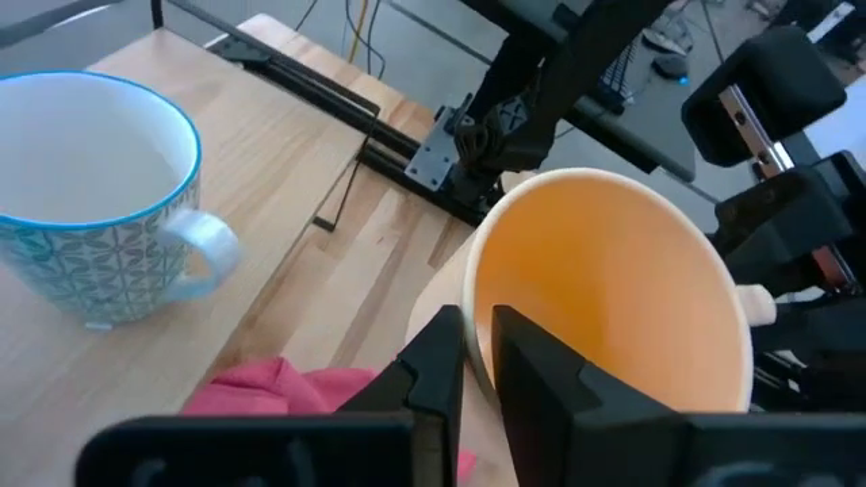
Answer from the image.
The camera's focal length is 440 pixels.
Please report the distance between the lens and the white patterned mug at pixel x=85, y=245. In metres, please. Tell me briefly.
Around 0.161 m.
would 0.1 m of forward travel leave the gripper short of the pink cloth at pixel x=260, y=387
(yes/no)
Yes
How far forward, along the gripper's axis, is the orange mug at pixel x=590, y=254 from the tips of the jaws in metres? Tell me briefly.
0.051 m forward.
The white patterned mug at pixel x=85, y=245, relative to the gripper: left side or right side? Tell me briefly.
Easy: left.
I need to center on the pink cloth. Shift left or right? Tell me briefly.
Should be left.
Looking at the image, is the orange mug at pixel x=590, y=254 situated on the gripper's left or right? Tell me briefly.
Right!
